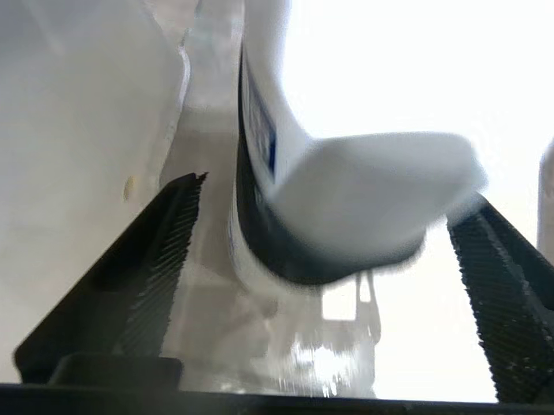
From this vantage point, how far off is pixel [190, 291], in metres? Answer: 0.258 m
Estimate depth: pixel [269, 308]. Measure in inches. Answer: 10.3 in
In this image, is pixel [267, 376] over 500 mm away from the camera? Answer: no
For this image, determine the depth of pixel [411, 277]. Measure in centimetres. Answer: 28.1 cm
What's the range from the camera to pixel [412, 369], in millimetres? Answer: 260 mm
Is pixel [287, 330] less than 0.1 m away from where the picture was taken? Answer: no
